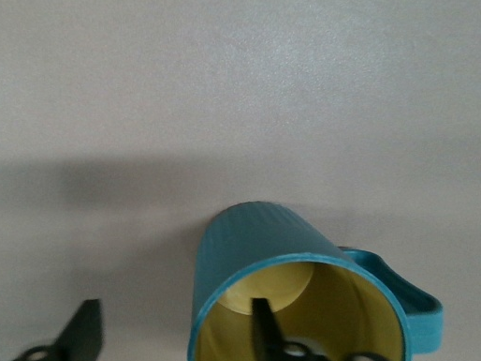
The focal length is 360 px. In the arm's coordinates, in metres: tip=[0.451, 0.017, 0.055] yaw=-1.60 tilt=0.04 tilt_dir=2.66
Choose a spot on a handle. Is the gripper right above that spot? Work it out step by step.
Handle: pixel (423, 308)
Spot straight below the gripper: (183, 263)
Error right in the picture ≈ 0.102 m
Error up in the picture ≈ 0.010 m (as if seen from straight overhead; perspective puts the point's pixel below the landing spot)
Picture right, in the arm's axes = (cos(yaw), sin(yaw)) = (cos(-1.60), sin(-1.60)) = (-0.029, -1.000)
Picture up, in the arm's axes = (-sin(yaw), cos(yaw)) = (1.000, -0.029)
Move = error right × picture right + error up × picture up = 0.102 × (-0.029, -1.000) + 0.010 × (1.000, -0.029) = (0.007, -0.102) m
Target = tip + move = (0.451, 0.017) + (0.007, -0.102) = (0.458, -0.085) m
Length of the move = √(0.007² + (-0.102)²) = 0.102 m
Lined up (within 0.02 m)? 0.102 ≥ 0.02, so no
